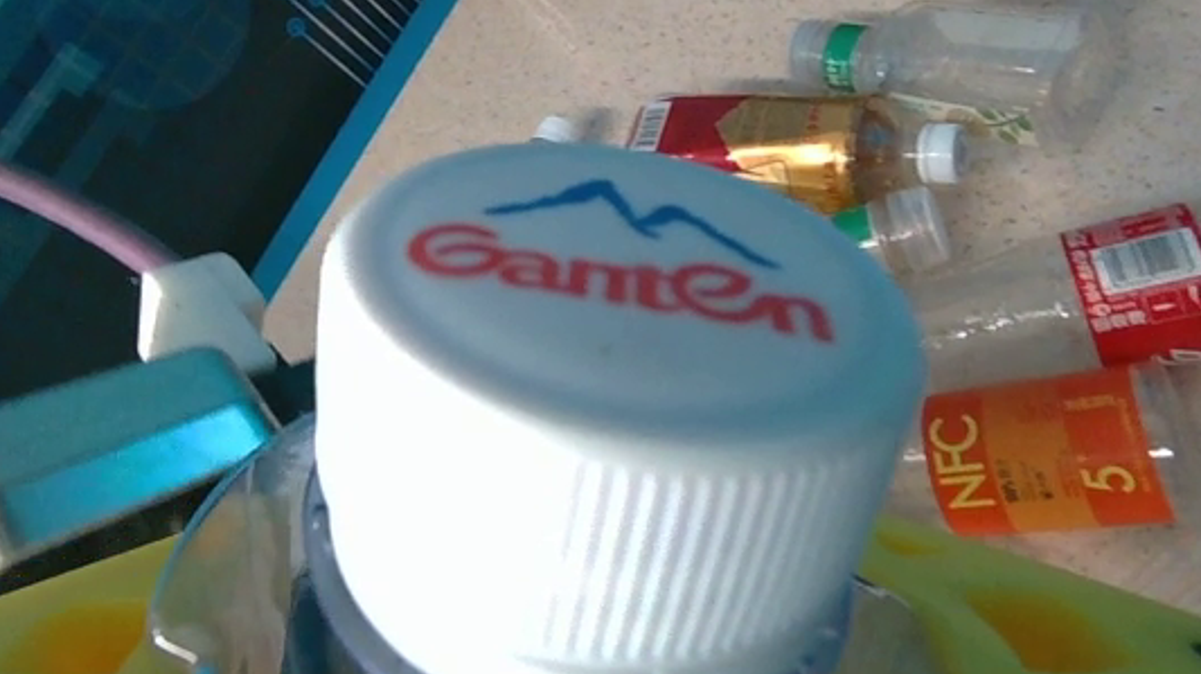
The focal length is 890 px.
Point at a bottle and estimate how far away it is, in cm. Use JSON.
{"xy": [1021, 75], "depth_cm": 40.7}
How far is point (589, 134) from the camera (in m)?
0.654
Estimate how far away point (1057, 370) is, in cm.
35.2
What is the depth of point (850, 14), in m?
0.564
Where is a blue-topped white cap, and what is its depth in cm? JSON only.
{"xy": [620, 384], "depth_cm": 5.5}
